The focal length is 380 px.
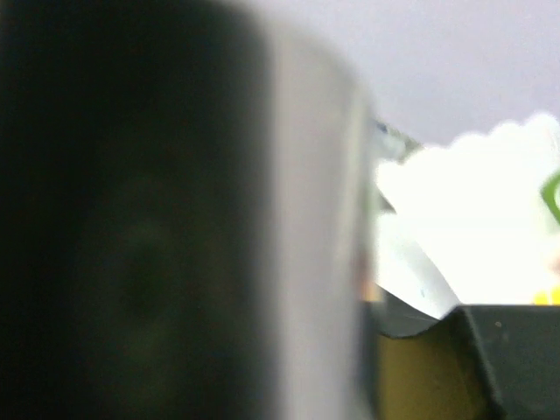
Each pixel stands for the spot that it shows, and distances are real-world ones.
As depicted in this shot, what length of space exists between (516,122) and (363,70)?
0.199 meters

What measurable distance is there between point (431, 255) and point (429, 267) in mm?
177

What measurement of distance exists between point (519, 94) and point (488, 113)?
3.7cm

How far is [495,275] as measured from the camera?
217mm

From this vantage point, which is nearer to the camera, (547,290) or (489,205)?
(547,290)

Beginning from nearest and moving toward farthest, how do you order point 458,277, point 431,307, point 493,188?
1. point 458,277
2. point 493,188
3. point 431,307

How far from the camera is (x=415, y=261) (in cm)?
37.6

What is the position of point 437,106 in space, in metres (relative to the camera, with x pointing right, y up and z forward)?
(0.197, 0.129, 0.465)

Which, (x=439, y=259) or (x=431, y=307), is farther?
(x=431, y=307)

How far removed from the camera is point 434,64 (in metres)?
0.441

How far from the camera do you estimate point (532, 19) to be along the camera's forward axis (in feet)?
1.174

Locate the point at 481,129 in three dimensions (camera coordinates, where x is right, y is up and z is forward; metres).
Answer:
(0.242, 0.097, 0.445)

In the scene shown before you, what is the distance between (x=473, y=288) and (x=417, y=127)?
337 mm

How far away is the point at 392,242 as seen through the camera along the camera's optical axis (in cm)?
38.4

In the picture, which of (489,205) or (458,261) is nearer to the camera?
(458,261)

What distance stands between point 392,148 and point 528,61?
0.160 meters

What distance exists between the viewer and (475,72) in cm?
41.6

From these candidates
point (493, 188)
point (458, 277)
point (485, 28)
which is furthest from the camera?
point (485, 28)

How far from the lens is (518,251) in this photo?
232 mm

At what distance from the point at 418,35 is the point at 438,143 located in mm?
137

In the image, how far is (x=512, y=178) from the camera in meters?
0.267

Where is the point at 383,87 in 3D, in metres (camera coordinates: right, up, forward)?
(0.138, 0.164, 0.500)

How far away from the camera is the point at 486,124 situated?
17.26 inches
